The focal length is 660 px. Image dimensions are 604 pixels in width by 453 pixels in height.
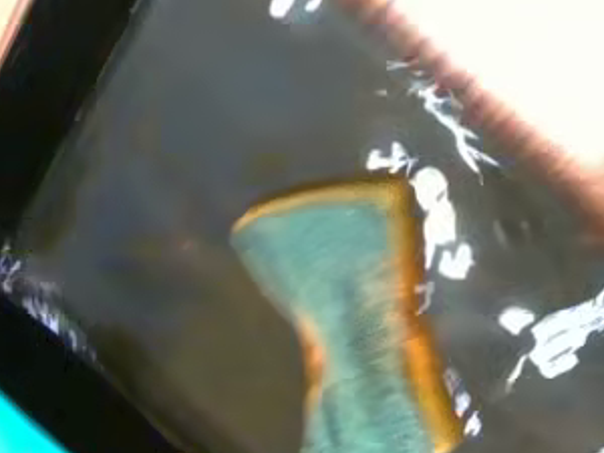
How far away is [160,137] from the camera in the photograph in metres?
0.244

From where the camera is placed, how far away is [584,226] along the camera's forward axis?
195mm

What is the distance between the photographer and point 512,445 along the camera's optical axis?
21.9cm

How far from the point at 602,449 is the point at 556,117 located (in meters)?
0.114

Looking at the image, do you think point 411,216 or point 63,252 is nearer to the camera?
point 411,216

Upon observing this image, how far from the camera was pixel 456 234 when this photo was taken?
0.209 meters

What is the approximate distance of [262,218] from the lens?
0.211 metres

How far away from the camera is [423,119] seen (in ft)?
0.671

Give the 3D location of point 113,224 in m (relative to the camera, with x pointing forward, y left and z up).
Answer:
(0.262, 0.069, 0.000)

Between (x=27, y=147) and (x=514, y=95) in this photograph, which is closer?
(x=514, y=95)

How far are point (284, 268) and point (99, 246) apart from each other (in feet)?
0.295

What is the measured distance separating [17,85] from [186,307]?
0.094 metres

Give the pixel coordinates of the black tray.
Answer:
(139, 160)

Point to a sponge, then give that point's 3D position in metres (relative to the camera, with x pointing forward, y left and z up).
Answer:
(349, 327), at (0.208, -0.016, -0.032)

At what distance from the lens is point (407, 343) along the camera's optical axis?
20.9 centimetres

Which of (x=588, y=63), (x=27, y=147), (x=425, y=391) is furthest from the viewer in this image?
(x=27, y=147)

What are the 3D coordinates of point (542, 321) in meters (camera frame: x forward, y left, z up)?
(0.205, -0.079, -0.031)

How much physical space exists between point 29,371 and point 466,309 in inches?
6.68

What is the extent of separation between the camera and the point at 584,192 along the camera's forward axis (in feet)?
0.634
